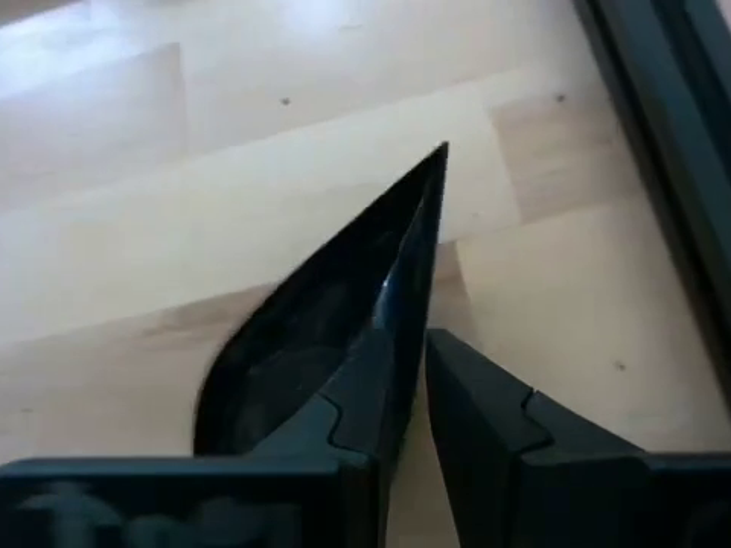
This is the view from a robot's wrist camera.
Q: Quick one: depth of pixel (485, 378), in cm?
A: 8.0 cm
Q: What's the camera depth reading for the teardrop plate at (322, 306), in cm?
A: 12.5 cm
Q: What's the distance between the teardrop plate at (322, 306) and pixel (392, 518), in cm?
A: 5.2 cm
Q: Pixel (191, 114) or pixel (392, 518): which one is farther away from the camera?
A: pixel (191, 114)
